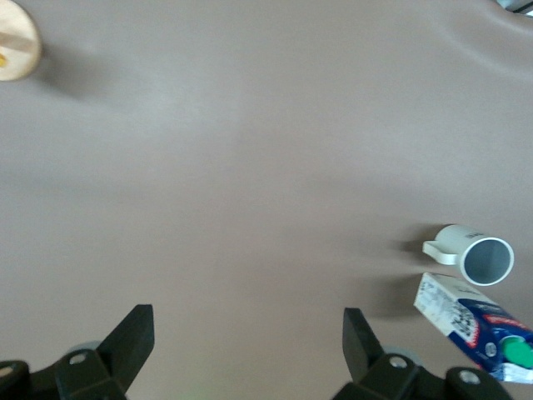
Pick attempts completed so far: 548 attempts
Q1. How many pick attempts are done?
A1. 548 attempts have been completed so far.

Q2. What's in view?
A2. A white mug, a blue and white carton with a green cap, a round pale wooden-looking object, a shiny item cut off at the top right corner, and two black gripper fingers on a plain greyish surface.

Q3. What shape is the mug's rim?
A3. Round, like a circle.

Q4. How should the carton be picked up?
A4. Grip it gently by its sides so it isn't crushed, and keep the cap closed.

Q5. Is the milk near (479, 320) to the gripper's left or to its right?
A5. Right

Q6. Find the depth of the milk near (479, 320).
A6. 45.5cm

